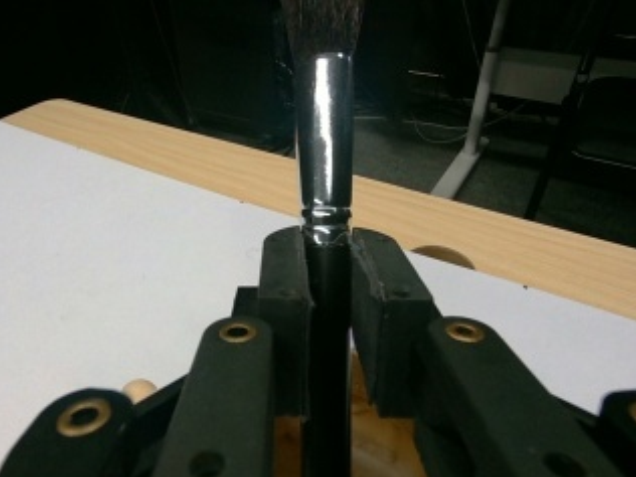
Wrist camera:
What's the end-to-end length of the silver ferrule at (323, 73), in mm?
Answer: 37mm.
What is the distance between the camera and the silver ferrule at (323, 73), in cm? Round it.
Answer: 9cm.
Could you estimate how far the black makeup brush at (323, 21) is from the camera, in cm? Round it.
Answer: 9cm.
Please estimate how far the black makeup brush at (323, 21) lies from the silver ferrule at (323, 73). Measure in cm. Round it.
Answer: 1cm.
